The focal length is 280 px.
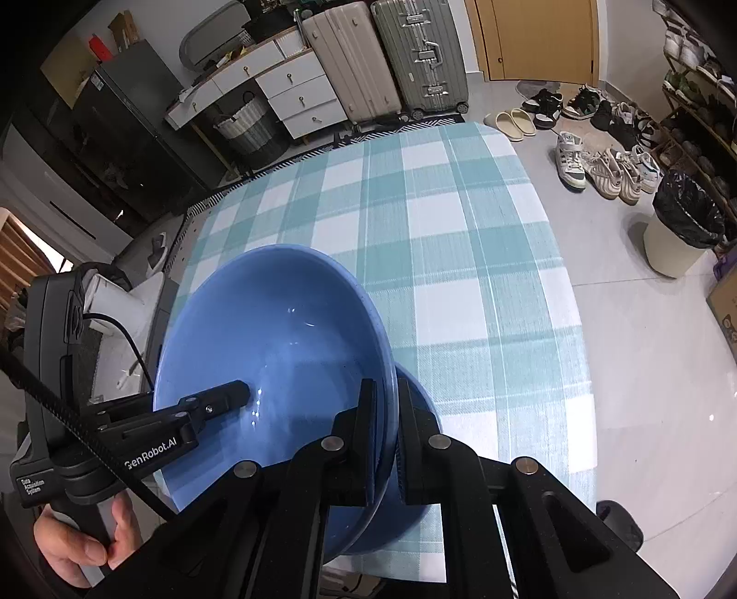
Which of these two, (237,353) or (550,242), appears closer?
(237,353)

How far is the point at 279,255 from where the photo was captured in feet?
0.495

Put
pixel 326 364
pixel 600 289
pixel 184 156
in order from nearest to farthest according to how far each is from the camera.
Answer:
pixel 326 364 → pixel 600 289 → pixel 184 156

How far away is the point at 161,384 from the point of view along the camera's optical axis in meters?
0.140

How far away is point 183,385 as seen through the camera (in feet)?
0.502

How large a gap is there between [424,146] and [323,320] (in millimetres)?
419

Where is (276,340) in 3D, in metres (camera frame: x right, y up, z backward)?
(-0.073, -0.015, -0.186)

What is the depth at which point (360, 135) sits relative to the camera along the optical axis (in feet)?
4.206

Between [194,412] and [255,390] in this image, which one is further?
[255,390]

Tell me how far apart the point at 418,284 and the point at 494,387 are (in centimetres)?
14.7

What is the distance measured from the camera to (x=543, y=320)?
0.879ft

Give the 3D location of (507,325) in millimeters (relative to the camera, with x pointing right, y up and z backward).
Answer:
(134, -6, -279)

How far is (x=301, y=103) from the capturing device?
3.670ft

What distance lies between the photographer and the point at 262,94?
1.122 metres

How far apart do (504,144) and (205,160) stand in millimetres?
1909

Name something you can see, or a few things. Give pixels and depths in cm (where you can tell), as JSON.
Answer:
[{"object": "white appliance", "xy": [137, 295]}, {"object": "bin", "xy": [681, 230]}, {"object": "bowl", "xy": [276, 346], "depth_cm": 18.7}]

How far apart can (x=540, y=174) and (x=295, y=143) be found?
1396 millimetres

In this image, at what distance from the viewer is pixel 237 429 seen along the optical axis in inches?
6.80
